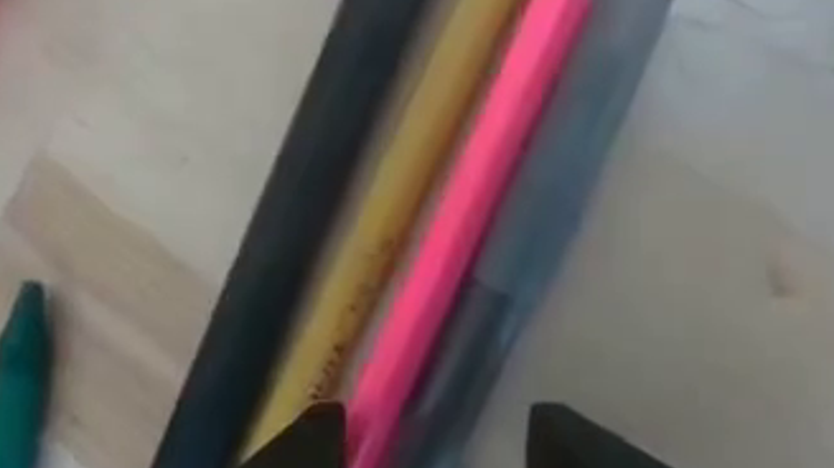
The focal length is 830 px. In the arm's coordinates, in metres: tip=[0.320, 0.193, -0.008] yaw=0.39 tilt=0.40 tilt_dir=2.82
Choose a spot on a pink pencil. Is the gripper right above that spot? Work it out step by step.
Pink pencil: pixel (471, 235)
Spot straight below the gripper: (449, 428)
Offset right in the picture ≈ 0.002 m
Offset up in the picture ≈ 0.026 m
Picture right, in the arm's axes = (cos(yaw), sin(yaw)) = (cos(0.39), sin(0.39)) = (0.925, 0.380)
Picture up, in the arm's axes = (-sin(yaw), cos(yaw)) = (-0.380, 0.925)
Move = offset right × picture right + offset up × picture up = 0.002 × (0.925, 0.380) + 0.026 × (-0.380, 0.925) = (-0.008, 0.025) m
Goal = tip + move = (0.320, 0.193) + (-0.008, 0.025) = (0.312, 0.218) m
Distance to move = √((-0.008)² + 0.025²) = 0.026 m
Lined up (within 0.02 m)? 0.026 ≥ 0.02, so no
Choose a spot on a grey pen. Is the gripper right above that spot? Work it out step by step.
Grey pen: pixel (563, 186)
Spot straight below the gripper: (449, 428)
Offset right in the picture ≈ 0.013 m
Offset up in the picture ≈ 0.032 m
Picture right, in the arm's axes = (cos(yaw), sin(yaw)) = (cos(0.39), sin(0.39)) = (0.925, 0.380)
Picture up, in the arm's axes = (-sin(yaw), cos(yaw)) = (-0.380, 0.925)
Move = offset right × picture right + offset up × picture up = 0.013 × (0.925, 0.380) + 0.032 × (-0.380, 0.925) = (0.000, 0.035) m
Goal = tip + move = (0.320, 0.193) + (0.000, 0.035) = (0.320, 0.228) m
Distance to move = √(0.000² + 0.035²) = 0.035 m
Lined up (within 0.02 m)? 0.035 ≥ 0.02, so no
